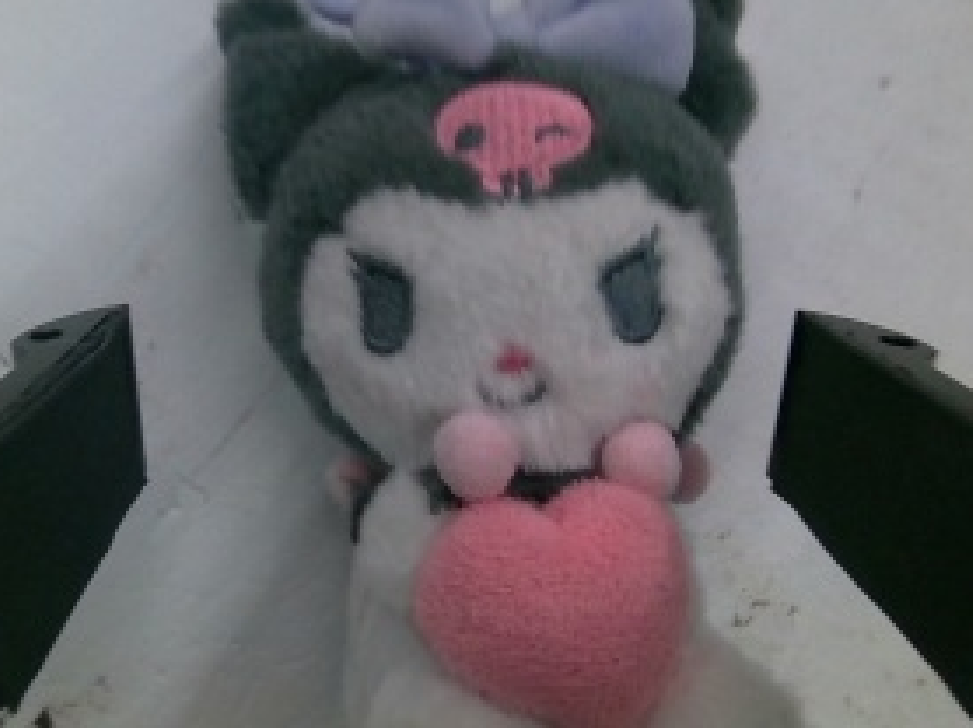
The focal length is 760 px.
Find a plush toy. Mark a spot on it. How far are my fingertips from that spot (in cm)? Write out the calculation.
Where the fingertips would meet: at (446, 358), depth ≈ 11.4 cm
Plush toy: at (481, 152), depth ≈ 9.1 cm
Forward = object depth − fingertip depth = 9.1 − 11.4 = -2.3 cm
Right of the fingertips ≈ 0.2 cm
Down from the fingertips ≈ -2.6 cm
Straight-line distance = √(forward² + right² + down²) = √((-2.3)² + 0.2² + (-2.6)²) = 3.5 cm
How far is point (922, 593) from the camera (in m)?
0.07
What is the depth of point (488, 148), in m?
0.09
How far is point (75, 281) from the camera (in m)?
0.13
